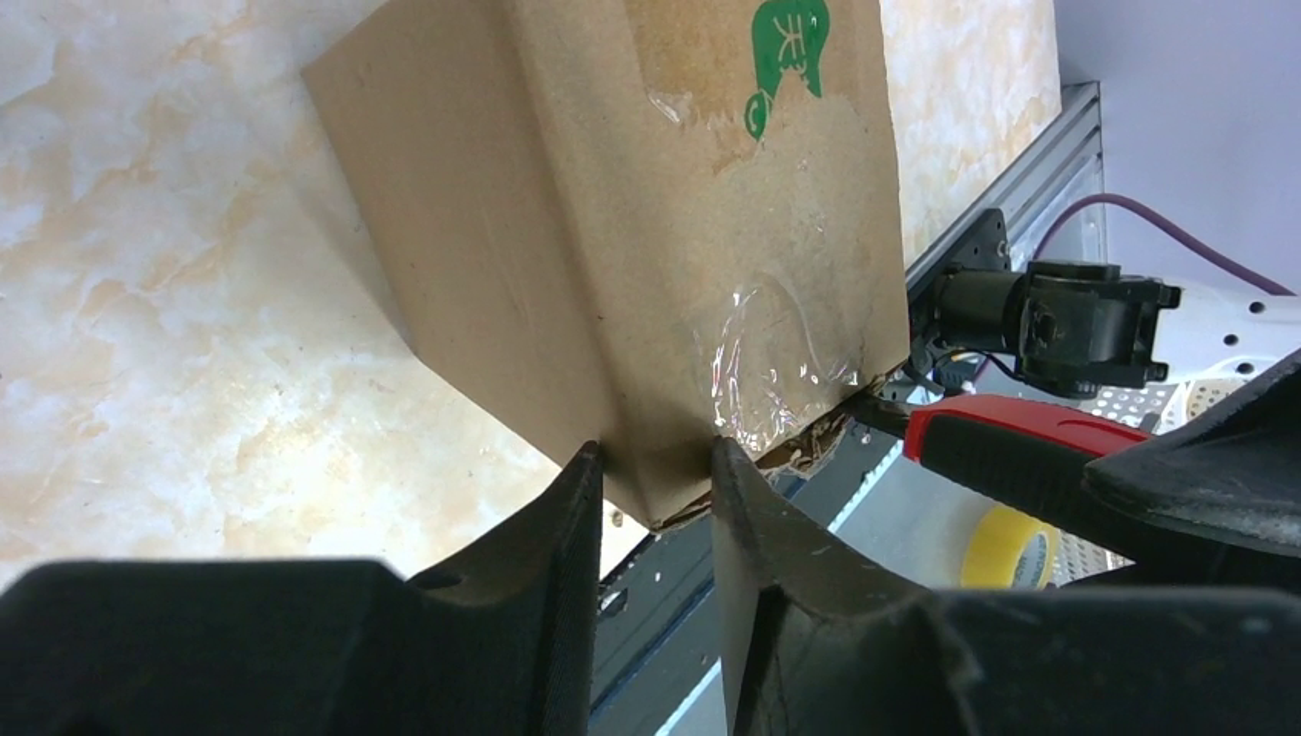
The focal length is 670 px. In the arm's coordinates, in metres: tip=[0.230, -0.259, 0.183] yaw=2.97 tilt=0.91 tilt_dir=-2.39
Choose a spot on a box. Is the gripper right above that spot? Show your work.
Box: pixel (615, 157)
Going straight down, the gripper lands at: (661, 454)
Offset right in the picture: about -0.018 m
Offset up in the picture: about 0.062 m
Picture right, in the arm's axes = (cos(yaw), sin(yaw)) = (cos(2.97), sin(2.97)) = (-0.985, 0.171)
Picture up, in the arm's axes = (-sin(yaw), cos(yaw)) = (-0.171, -0.985)
Move = offset right * picture right + offset up * picture up = -0.018 * (-0.985, 0.171) + 0.062 * (-0.171, -0.985) = (0.007, -0.064) m
Goal = tip + move = (0.230, -0.259) + (0.007, -0.064) = (0.237, -0.323) m
Distance to move = sqrt(0.007^2 + (-0.064)^2) = 0.064 m
Lined up (within 0.02 m)? 0.064 >= 0.02, so no
